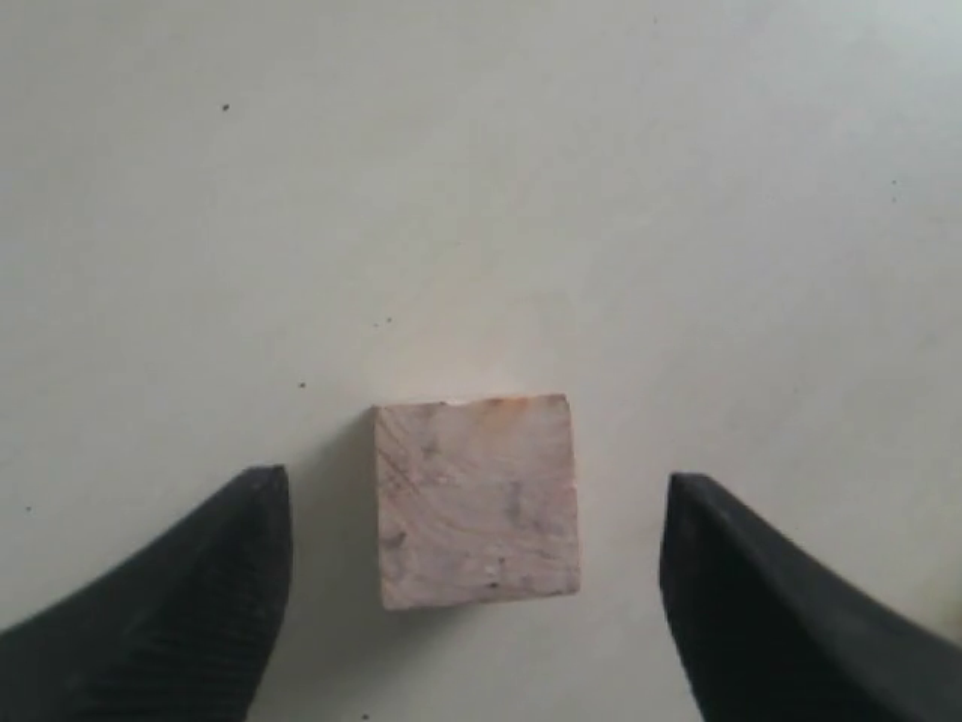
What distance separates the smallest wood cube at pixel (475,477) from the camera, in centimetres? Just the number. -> 14.3
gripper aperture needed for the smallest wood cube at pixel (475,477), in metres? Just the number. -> 0.038
